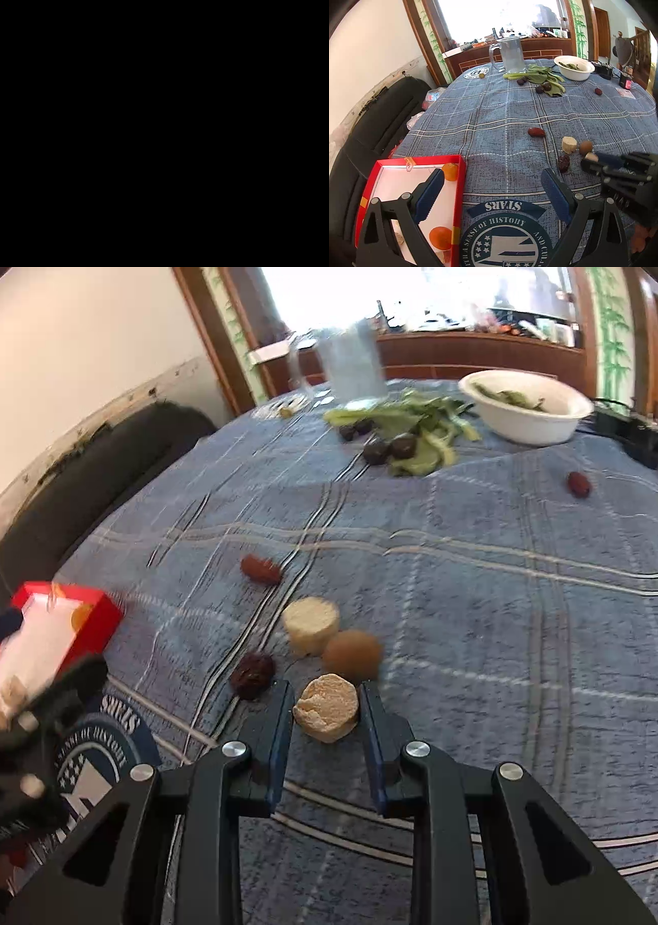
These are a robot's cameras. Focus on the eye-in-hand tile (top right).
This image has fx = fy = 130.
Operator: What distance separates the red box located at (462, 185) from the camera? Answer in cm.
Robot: 17.3 centimeters
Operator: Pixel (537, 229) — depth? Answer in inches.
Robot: 4.6 inches
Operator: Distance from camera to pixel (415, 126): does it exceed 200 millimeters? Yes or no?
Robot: yes
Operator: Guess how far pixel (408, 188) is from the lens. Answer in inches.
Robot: 7.4 inches
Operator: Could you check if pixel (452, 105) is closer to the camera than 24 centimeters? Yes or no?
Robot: no
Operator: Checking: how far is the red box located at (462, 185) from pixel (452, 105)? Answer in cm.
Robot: 27.3 centimeters
